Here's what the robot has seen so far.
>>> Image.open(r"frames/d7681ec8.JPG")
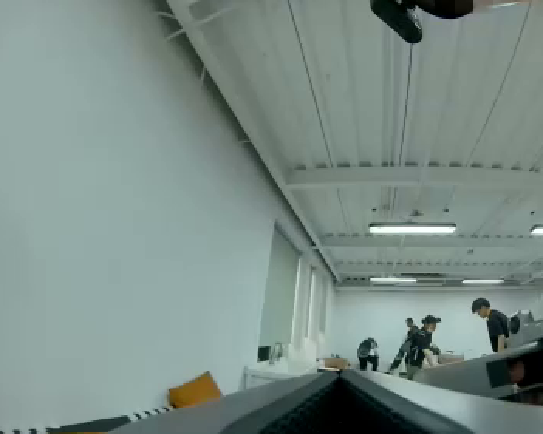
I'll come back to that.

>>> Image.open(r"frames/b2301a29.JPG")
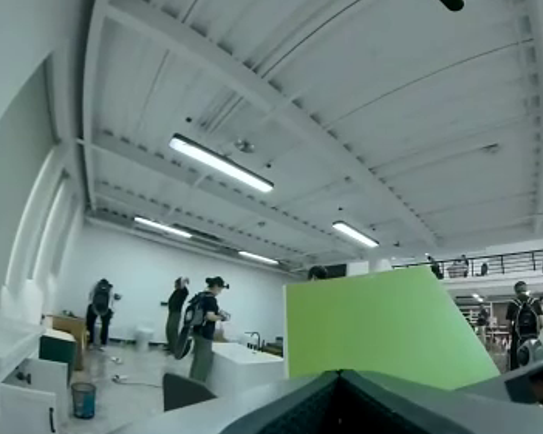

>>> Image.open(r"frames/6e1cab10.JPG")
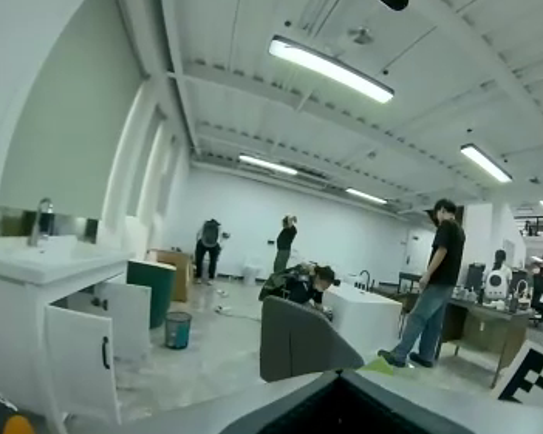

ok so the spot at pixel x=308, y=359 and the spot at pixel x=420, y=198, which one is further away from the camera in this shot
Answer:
spot at pixel x=420, y=198
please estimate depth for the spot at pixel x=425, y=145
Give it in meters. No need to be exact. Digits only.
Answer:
3.0
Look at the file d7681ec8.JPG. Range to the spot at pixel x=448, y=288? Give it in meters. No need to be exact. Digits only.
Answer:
3.9
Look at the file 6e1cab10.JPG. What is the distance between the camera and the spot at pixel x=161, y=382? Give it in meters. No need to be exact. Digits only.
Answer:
1.3
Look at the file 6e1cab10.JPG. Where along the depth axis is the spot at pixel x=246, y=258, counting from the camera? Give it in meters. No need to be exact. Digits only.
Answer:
4.8
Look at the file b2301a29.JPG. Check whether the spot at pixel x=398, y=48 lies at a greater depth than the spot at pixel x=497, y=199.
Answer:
Nope.
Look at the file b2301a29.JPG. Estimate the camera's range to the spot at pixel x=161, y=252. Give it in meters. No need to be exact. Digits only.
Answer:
5.1
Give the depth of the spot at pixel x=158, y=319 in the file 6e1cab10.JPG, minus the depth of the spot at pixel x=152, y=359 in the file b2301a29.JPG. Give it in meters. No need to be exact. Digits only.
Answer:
-1.7
